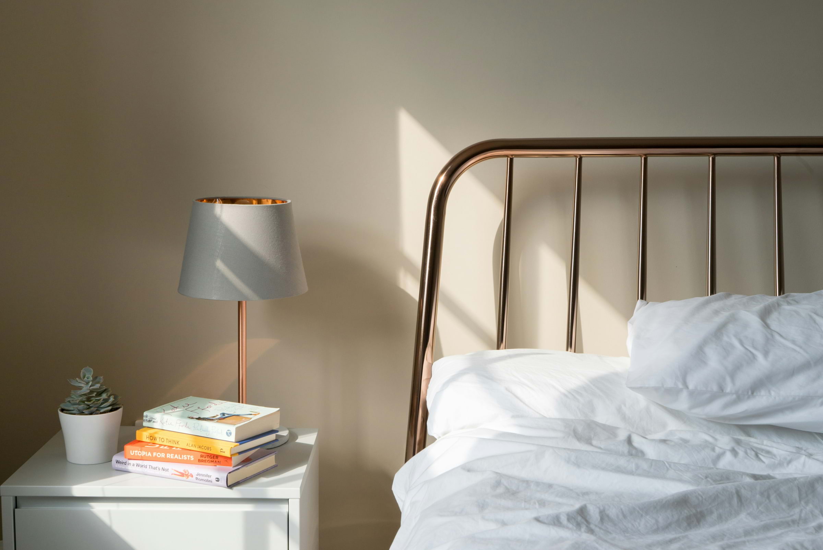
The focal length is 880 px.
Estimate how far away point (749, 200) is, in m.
1.807
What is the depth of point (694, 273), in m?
1.821
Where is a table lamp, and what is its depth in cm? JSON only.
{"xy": [241, 258], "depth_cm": 151.9}
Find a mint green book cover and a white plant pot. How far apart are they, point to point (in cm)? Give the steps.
Mint green book cover: pixel (212, 418), depth ~ 149.6 cm
White plant pot: pixel (91, 435), depth ~ 151.4 cm
Difference in the image plane ~ 21.5 cm
Depth difference = 151.4 - 149.6 = 1.8 cm
Distance = sqrt(difference in the image plane**2 + depth difference**2) = sqrt(21.5**2 + 1.8**2) = 21.6 cm
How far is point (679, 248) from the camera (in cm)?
181.5
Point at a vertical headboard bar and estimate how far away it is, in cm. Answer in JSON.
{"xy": [574, 260], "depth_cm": 175.0}
